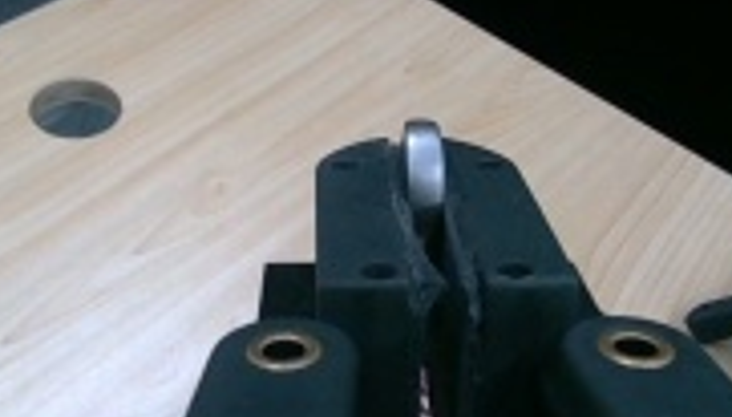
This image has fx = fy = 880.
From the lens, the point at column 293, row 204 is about 47 centimetres away.
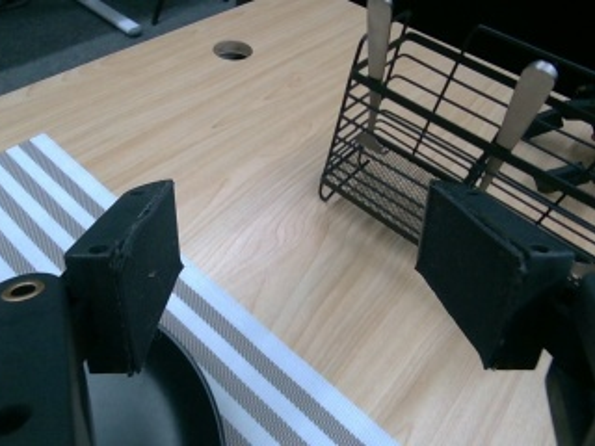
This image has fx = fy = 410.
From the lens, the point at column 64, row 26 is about 173 centimetres away.
